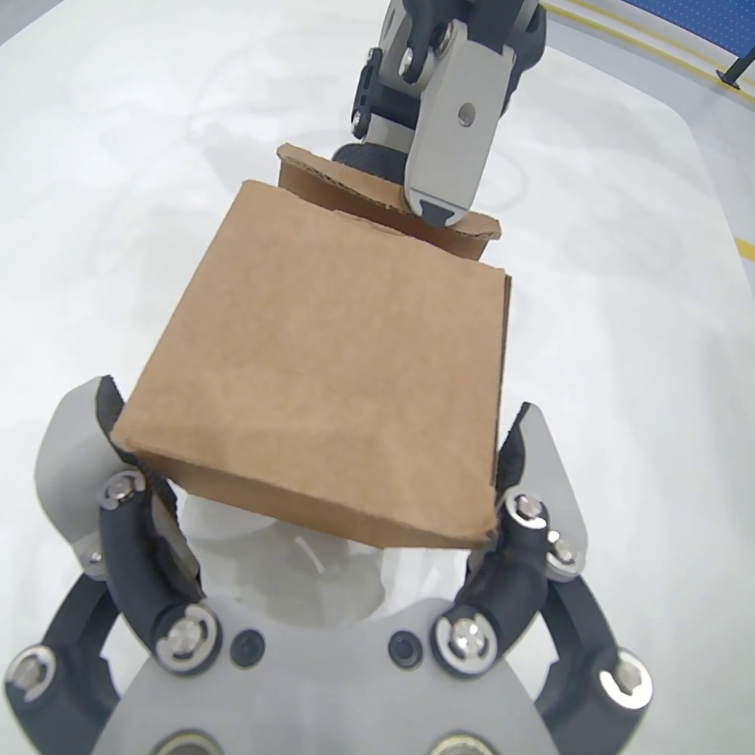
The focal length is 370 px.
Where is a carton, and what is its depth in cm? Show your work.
Location: (331, 377)
Opposite edges: (171, 317), (495, 436)
Size in pixels = √((495 - 171)² + (436 - 317)²) = 345 px
True size ≈ 7.7 cm
Depth = focal length × true size / size in pixels = 370 × 7.7 / 345 = 8.3 cm
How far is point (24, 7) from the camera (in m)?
1.267
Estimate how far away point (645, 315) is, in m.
0.230
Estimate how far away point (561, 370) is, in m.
0.199
